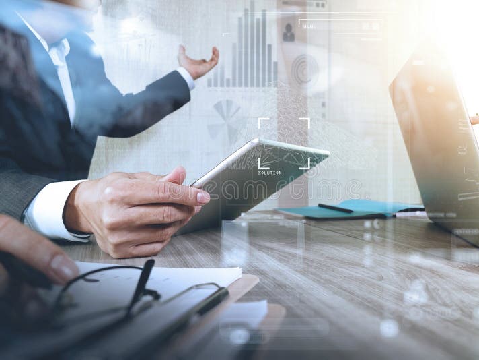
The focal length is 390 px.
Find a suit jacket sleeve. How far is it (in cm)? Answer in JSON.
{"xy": [115, 103], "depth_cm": 110.8}
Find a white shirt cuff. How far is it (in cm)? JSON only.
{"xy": [52, 212], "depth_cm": 59.0}
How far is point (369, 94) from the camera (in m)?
1.18
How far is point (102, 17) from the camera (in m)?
1.02
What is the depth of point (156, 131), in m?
1.05
